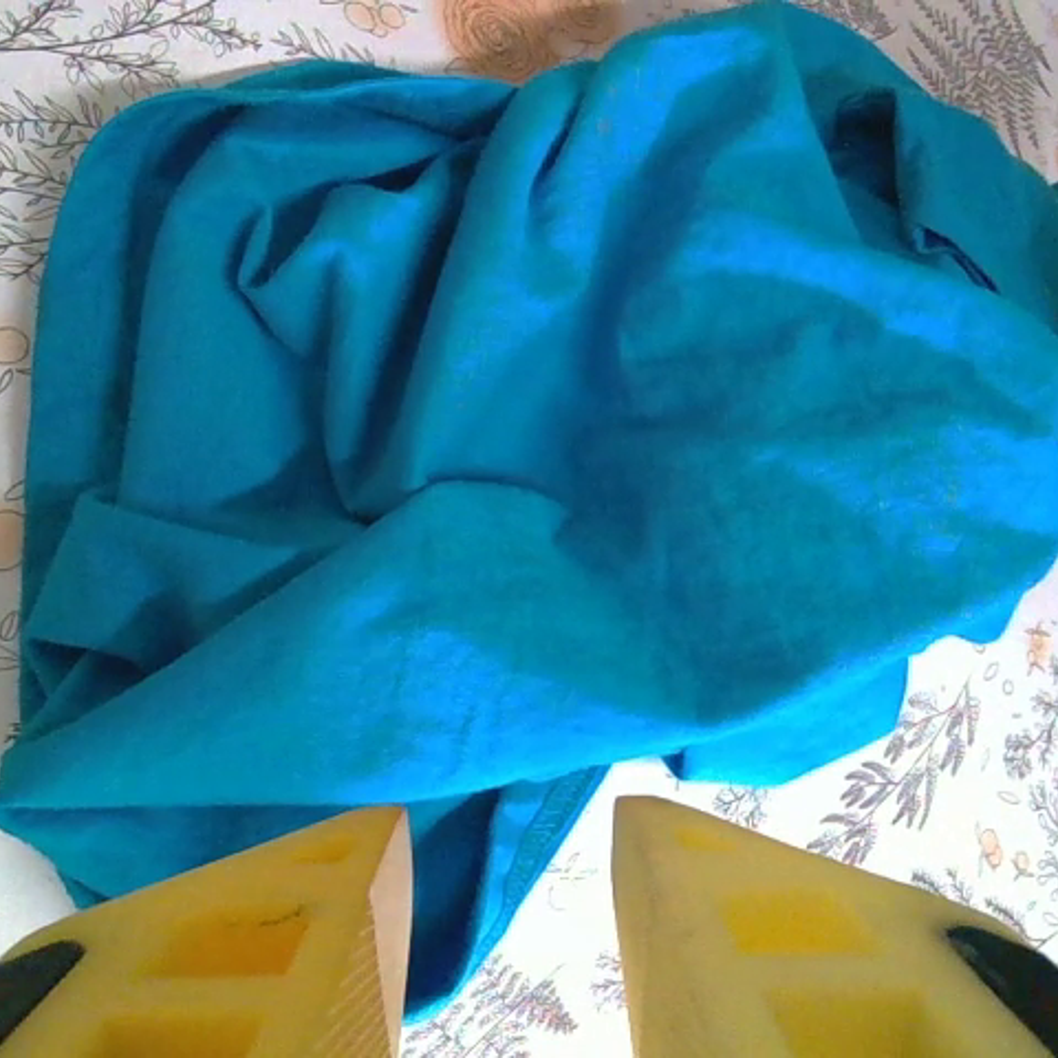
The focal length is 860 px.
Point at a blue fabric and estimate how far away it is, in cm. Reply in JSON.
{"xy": [501, 439], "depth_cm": 20.8}
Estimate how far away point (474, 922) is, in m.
0.185
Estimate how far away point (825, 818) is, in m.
0.271
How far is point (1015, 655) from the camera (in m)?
0.340
